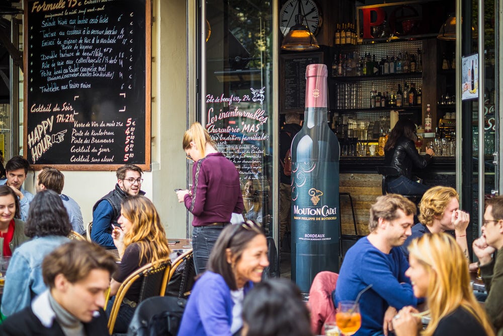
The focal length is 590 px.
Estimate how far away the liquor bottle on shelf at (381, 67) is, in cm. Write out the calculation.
Endpoints: (381, 58), (381, 75)
Real size ≈ 26.0 cm
Size in pixels = 75 − 58 = 17 px
Distance = focal length × real size / size in pixels = 590 × 26.0 / 17 = 902.4 cm
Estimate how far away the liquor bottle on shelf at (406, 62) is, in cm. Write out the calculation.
Endpoints: (405, 51), (405, 72)
Real size ≈ 33.9 cm
Size in pixels = 72 − 51 = 21 px
Distance = focal length × real size / size in pixels = 590 × 33.9 / 21 = 952.4 cm
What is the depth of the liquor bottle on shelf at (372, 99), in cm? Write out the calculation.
Endpoints: (372, 89), (372, 108)
Real size ≈ 30.3 cm
Size in pixels = 108 − 89 = 19 px
Distance = focal length × real size / size in pixels = 590 × 30.3 / 19 = 940.9 cm
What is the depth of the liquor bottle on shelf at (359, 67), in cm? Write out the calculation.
Endpoints: (358, 57), (358, 76)
Real size ≈ 31.6 cm
Size in pixels = 76 − 57 = 19 px
Distance = focal length × real size / size in pixels = 590 × 31.6 / 19 = 981.3 cm
